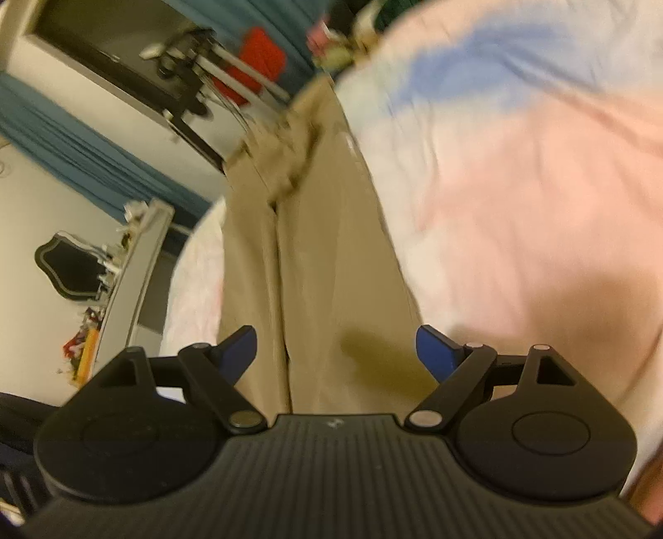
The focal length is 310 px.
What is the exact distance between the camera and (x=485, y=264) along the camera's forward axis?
0.194 metres

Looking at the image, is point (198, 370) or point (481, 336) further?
point (481, 336)

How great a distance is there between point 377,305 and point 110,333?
4.214 feet

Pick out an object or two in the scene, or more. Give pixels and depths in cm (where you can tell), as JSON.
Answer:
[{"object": "white dresser", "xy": [127, 282], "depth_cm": 121.8}, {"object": "blue curtain", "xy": [62, 137]}, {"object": "pastel bedspread", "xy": [517, 199], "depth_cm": 19.4}]

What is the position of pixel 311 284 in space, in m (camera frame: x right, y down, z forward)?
(-0.025, 0.024, 0.301)

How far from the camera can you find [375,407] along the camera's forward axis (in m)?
0.191

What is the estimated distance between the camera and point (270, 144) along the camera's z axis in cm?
46.7

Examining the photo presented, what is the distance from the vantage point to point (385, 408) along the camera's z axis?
18.6cm

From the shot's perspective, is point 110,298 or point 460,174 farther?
point 110,298

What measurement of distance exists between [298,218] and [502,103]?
0.259 meters

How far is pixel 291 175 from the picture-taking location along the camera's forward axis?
404 millimetres

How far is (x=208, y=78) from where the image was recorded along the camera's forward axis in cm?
90.6

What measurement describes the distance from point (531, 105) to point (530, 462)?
0.920 ft

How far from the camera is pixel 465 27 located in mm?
321

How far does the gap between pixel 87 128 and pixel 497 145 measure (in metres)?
2.056

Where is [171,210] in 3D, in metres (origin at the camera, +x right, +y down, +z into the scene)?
(-1.008, -0.297, 1.671)

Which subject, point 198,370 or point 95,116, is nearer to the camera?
point 198,370

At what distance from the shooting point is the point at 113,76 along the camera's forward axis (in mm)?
1234
